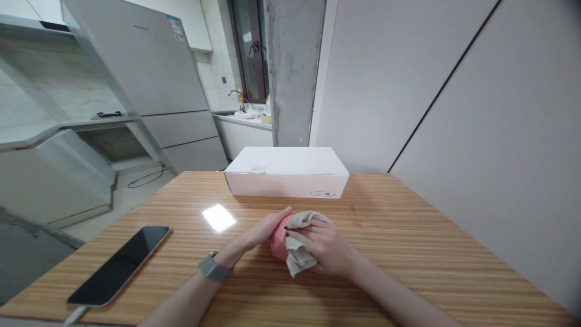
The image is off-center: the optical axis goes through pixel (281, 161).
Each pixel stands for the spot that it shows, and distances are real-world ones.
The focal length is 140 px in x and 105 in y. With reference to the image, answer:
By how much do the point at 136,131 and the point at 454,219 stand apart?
8.310ft

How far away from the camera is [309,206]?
1.380ft

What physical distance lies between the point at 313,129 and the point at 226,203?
23.15 inches

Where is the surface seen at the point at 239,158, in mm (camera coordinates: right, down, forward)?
(-138, -14, 471)

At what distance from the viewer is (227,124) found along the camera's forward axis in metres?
1.485

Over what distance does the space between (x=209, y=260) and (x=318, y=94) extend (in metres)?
0.765

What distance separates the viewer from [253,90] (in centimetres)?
188.6

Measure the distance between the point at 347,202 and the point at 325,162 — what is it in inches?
6.89

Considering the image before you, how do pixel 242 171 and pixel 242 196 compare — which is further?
pixel 242 196

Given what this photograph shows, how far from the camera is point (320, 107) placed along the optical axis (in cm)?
63.7

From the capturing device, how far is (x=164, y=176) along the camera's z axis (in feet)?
5.997

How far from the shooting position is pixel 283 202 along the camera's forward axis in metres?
0.436

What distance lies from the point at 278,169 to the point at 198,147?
1.370 m

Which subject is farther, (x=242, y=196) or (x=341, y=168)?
(x=242, y=196)

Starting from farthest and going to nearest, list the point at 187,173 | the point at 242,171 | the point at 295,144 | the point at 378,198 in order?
the point at 295,144, the point at 187,173, the point at 378,198, the point at 242,171

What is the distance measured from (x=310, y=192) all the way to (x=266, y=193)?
137mm

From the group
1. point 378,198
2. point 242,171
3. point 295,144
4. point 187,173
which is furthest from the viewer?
point 295,144

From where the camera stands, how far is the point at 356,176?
0.554 meters

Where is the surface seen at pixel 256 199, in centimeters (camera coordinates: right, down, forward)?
(-8.0, 16.0, 45.6)

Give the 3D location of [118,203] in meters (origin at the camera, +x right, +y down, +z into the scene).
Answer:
(-1.732, 0.592, 1.502)

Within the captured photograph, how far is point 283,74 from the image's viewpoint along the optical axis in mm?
612

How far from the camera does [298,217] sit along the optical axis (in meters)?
0.255
